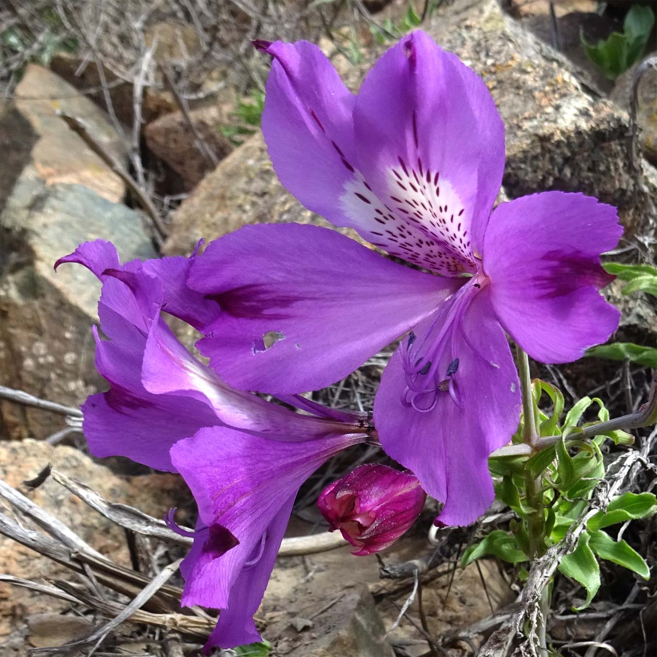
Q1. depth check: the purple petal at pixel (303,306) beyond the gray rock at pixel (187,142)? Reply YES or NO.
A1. NO

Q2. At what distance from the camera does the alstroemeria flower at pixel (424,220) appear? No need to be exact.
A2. 15 centimeters

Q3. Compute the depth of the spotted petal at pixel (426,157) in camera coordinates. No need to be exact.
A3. 15 centimeters

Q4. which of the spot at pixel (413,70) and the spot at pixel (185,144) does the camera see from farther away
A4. the spot at pixel (185,144)

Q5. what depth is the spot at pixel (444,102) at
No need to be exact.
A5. 14 centimeters

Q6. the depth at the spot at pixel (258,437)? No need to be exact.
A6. 15 centimeters

